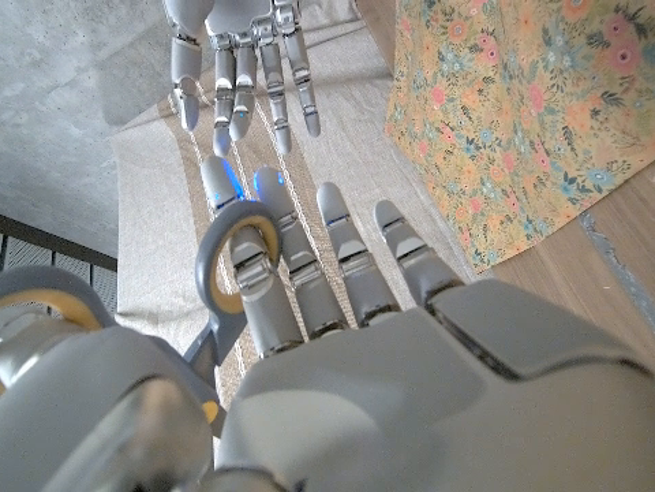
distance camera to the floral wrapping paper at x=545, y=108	27.7 centimetres
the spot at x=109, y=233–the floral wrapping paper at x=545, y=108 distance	173.5 centimetres
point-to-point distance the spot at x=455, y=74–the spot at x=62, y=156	128.3 centimetres
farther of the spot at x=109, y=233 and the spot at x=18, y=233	The spot at x=109, y=233
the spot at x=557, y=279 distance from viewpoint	38.8 centimetres
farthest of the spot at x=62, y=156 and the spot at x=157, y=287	The spot at x=62, y=156
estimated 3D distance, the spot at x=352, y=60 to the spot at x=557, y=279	66.9 centimetres
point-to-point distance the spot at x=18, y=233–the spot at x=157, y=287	101.6 centimetres
